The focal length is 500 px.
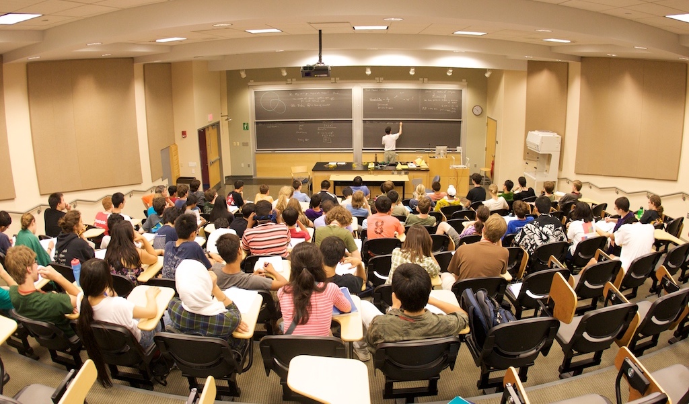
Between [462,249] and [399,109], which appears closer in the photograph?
[462,249]

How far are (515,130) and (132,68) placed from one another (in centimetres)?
885

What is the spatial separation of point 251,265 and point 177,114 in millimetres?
8055

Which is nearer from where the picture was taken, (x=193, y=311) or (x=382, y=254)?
(x=193, y=311)

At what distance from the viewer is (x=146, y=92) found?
10.6 meters

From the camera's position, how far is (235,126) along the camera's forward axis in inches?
555

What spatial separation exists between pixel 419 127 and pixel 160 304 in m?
11.1

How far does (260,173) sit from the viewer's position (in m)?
14.4

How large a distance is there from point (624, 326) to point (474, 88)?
10.8m

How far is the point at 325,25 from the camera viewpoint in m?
6.51

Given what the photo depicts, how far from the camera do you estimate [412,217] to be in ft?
21.4

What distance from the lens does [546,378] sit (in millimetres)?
3941

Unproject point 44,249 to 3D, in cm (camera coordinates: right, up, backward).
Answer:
(-326, -51, -541)

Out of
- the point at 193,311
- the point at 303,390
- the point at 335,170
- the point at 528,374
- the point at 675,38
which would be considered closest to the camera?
the point at 303,390

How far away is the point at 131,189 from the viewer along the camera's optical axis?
1036cm

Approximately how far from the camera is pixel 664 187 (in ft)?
32.8

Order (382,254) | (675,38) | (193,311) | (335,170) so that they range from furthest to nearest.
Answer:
(335,170), (675,38), (382,254), (193,311)

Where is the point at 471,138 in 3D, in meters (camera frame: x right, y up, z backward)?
(3.56, 1.77, -13.92)

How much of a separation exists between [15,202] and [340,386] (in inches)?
314

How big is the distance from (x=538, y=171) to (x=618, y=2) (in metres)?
7.52

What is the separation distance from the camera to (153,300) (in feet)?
11.6

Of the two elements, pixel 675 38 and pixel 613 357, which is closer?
pixel 613 357

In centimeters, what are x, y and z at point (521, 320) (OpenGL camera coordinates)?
(115, -77, -324)
